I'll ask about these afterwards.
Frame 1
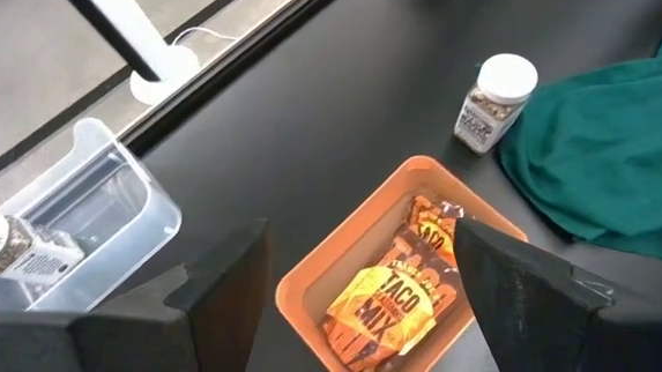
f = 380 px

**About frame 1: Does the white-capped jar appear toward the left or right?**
Right.

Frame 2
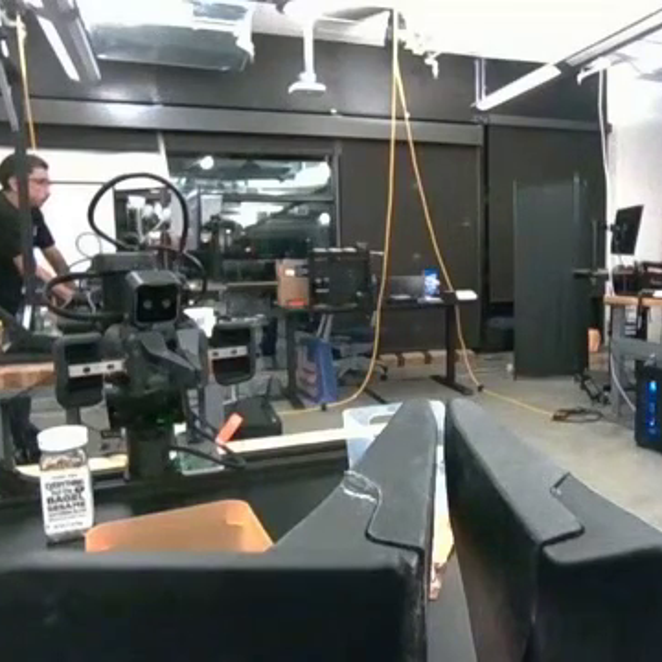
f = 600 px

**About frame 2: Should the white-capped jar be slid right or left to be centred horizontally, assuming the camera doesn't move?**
Right.

